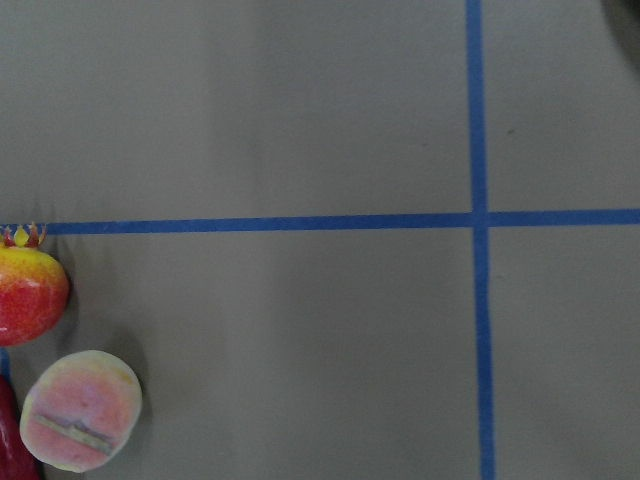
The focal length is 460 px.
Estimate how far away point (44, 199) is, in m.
0.39
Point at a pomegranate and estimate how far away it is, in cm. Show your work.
Location: (31, 296)
Edge pixels: (35, 225), (35, 337)
Size in the image = 337 − 225 = 112 px
True size ≈ 9.4 cm
Depth = focal length × true size ÷ size in the image = 460 × 9.4 ÷ 112 = 38.6 cm
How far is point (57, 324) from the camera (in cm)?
39.7
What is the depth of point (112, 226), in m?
0.38
